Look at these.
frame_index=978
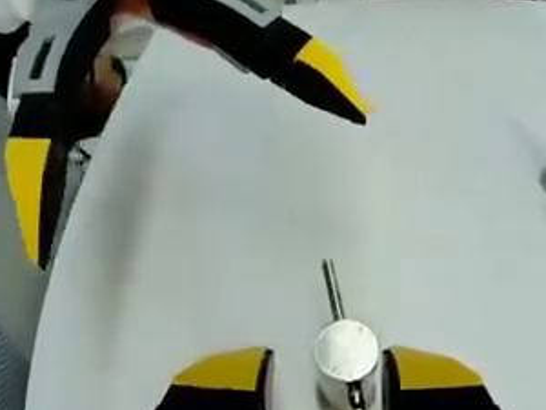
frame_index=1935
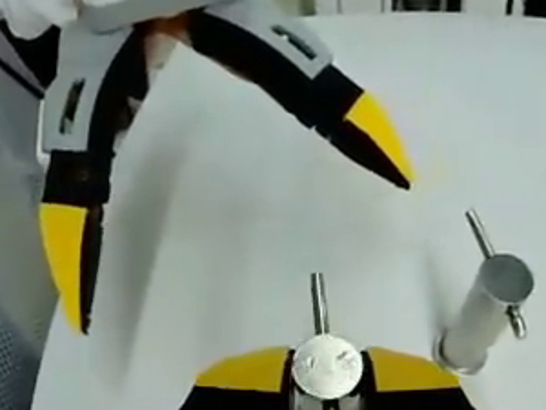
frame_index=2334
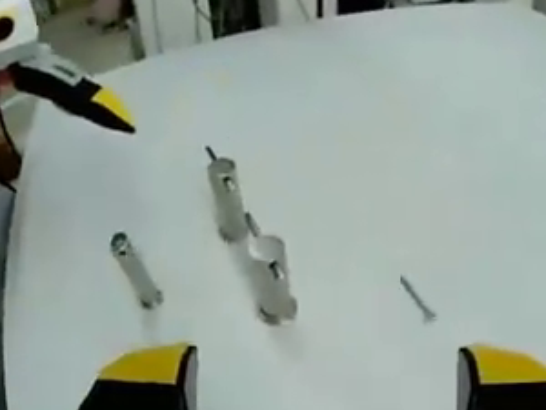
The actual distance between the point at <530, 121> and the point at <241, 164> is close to 35 cm.
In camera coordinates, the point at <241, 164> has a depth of 36 cm.
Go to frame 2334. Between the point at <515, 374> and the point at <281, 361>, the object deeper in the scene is the point at <281, 361>.
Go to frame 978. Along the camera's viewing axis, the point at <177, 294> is 20 cm out.
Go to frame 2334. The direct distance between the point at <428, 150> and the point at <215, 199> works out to 22 cm.
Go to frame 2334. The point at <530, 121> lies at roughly 38 cm from the camera.
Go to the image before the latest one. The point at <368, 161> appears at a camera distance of 18 cm.
